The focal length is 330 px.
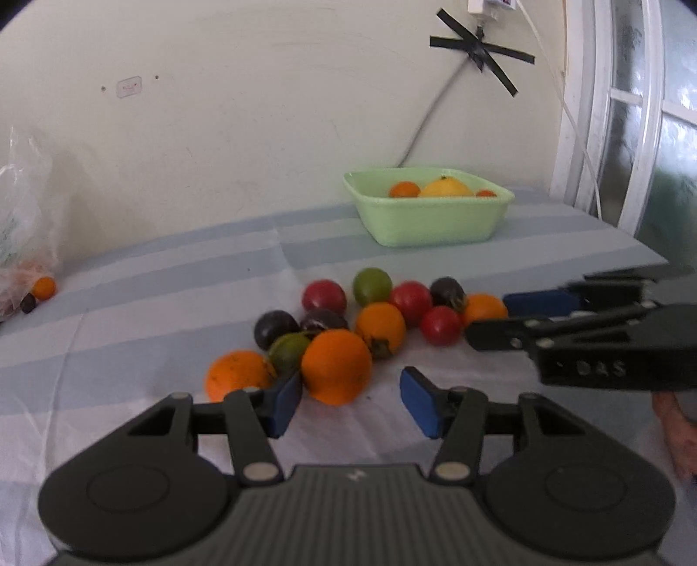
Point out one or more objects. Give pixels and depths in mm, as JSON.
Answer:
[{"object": "large orange fruit", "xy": [336, 367], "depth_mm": 142}, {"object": "wall", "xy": [363, 80], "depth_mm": 371}, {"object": "light green basket", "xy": [431, 222], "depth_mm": 304}, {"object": "yellow fruit", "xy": [447, 187], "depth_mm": 312}]

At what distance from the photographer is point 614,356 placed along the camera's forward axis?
0.09 meters

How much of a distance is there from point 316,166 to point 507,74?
14.76 inches

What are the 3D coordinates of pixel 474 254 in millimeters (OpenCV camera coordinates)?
(117, -45, 308)

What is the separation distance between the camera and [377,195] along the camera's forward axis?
424mm

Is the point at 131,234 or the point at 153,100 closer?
the point at 153,100

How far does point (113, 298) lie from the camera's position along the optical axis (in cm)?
25.5

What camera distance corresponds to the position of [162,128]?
0.32 meters

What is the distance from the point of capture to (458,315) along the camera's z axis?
198mm

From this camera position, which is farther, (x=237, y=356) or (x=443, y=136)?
(x=443, y=136)

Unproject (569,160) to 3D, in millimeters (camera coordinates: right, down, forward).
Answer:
(433, -286, 516)

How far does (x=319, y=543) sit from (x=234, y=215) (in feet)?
1.47

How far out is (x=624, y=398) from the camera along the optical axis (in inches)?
6.04

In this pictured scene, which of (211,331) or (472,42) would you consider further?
(472,42)

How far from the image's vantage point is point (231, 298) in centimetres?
25.2

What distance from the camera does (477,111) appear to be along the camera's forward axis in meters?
0.44

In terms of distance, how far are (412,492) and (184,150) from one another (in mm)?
442

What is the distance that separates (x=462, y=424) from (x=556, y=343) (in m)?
0.07
